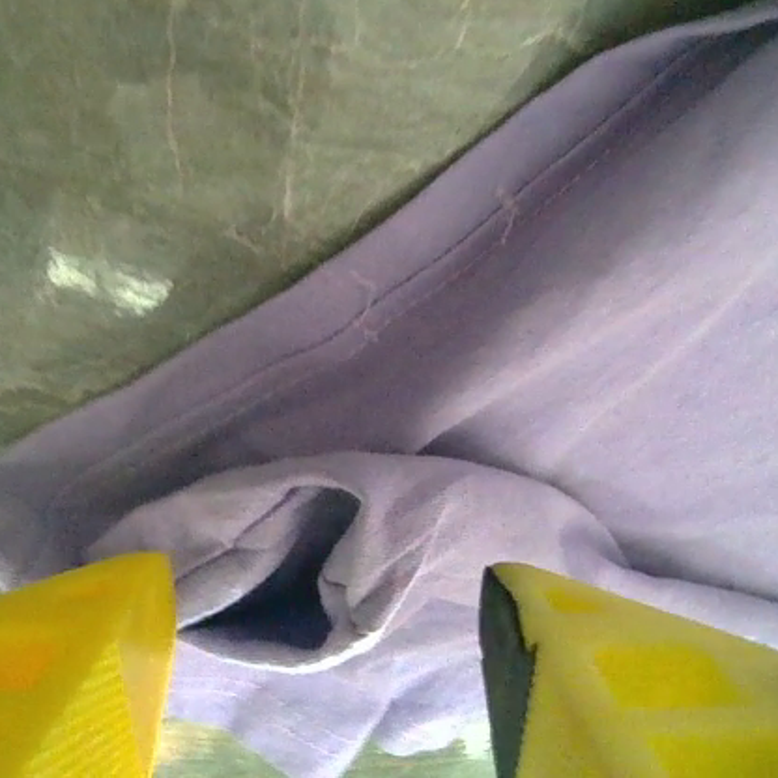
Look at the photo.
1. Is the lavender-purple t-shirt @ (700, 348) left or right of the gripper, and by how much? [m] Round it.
right: 0.09 m
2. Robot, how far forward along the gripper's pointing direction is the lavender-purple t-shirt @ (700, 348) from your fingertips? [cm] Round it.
9 cm
